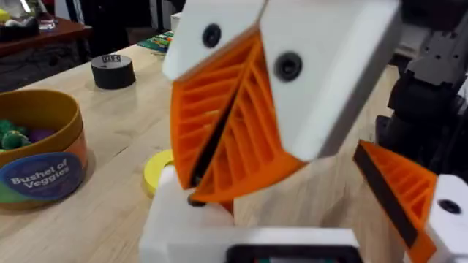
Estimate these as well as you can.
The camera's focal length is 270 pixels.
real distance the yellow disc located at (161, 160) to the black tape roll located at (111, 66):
30.3 centimeters.
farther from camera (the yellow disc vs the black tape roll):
The black tape roll.
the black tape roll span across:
8.1 centimeters.
